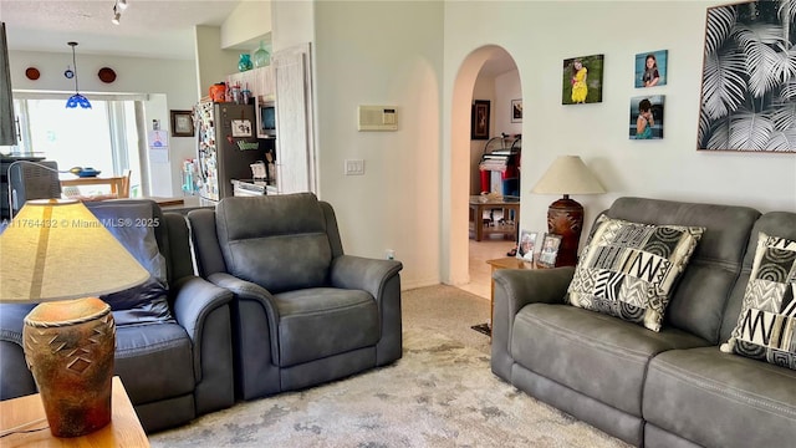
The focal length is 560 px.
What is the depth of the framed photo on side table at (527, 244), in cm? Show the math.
Opposite edges: (531, 230), (524, 260)
True span ≈ 20.2 cm
Span in pixels = √((531 - 524)² + (260 - 230)²) = 31 px
Distance from the camera = focal length · true span / span in pixels = 560 · 20.2 / 31 = 364.9 cm
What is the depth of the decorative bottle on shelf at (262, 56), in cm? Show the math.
Opposite edges: (261, 41), (261, 67)
True span ≈ 26.7 cm
Span in pixels = 67 - 41 = 26 px
Distance from the camera = focal length · true span / span in pixels = 560 · 26.7 / 26 = 575.1 cm
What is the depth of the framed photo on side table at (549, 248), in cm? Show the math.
Opposite edges: (553, 234), (545, 267)
True span ≈ 20.9 cm
Span in pixels = √((553 - 545)² + (267 - 234)²) = 34 px
Distance from the camera = focal length · true span / span in pixels = 560 · 20.9 / 34 = 344.2 cm
